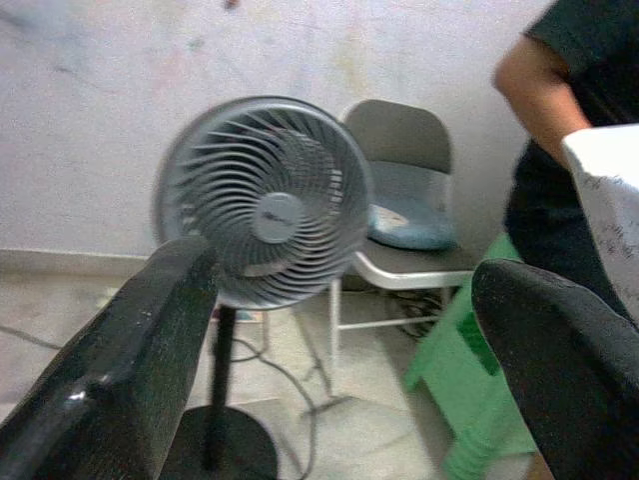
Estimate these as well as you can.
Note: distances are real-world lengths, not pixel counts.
direct distance point (227,30)–point (309,366)	916 mm
farther from camera (point (557,59) vs point (74,35))	point (74,35)
distant one of point (263,102), point (84,28)	point (84,28)
lens-to-point (227,30) distance	1033 mm
